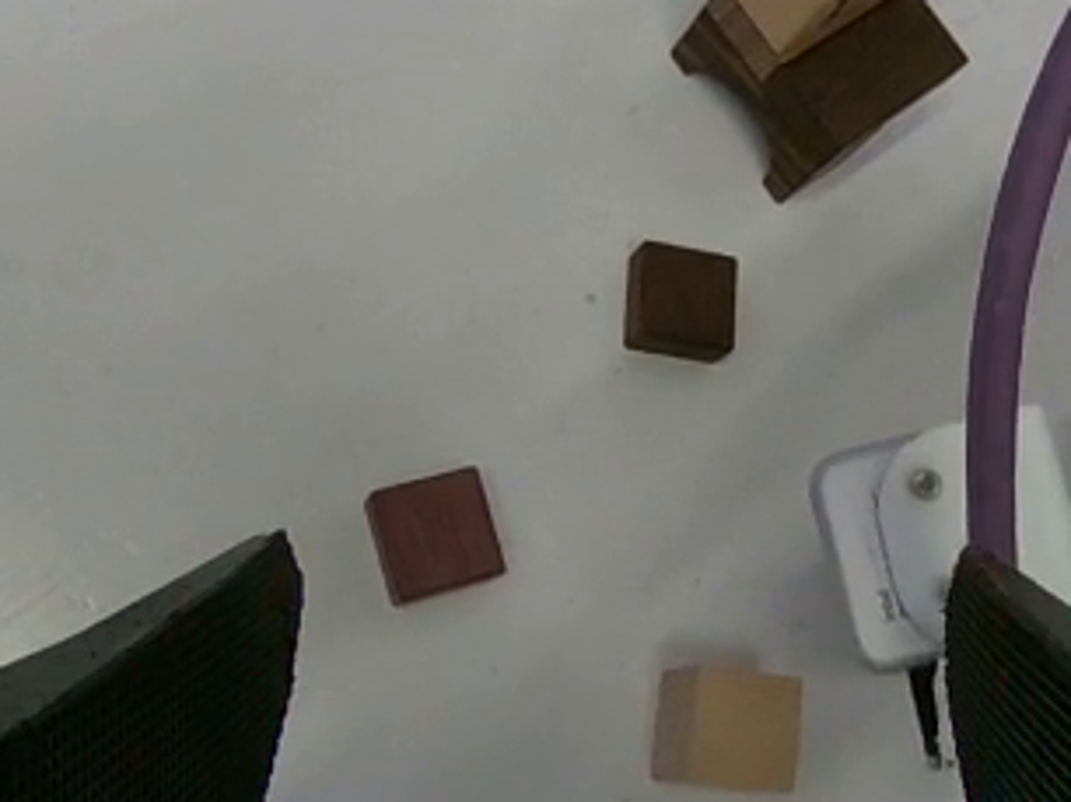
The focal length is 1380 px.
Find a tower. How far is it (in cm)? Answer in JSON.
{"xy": [820, 29], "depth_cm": 38.7}
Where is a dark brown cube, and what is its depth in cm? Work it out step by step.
Position in the image: (680, 299)
Edges: (676, 360), (684, 245)
Apparent size = √((684 − 676)² + (360 − 245)²) = 115 px
Physical size ≈ 3.4 cm
Distance from the camera = focal length × physical size / apparent size = 1380 × 3.4 / 115 = 40.8 cm
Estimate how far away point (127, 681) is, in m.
0.10
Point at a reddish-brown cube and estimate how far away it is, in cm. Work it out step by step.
Position in the image: (435, 534)
Edges: (375, 551), (490, 519)
Apparent size = √((490 − 375)² + (551 − 519)²) = 119 px
Physical size ≈ 3.0 cm
Distance from the camera = focal length × physical size / apparent size = 1380 × 3.0 / 119 = 34.8 cm
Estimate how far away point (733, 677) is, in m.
0.36
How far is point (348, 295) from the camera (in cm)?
37.6
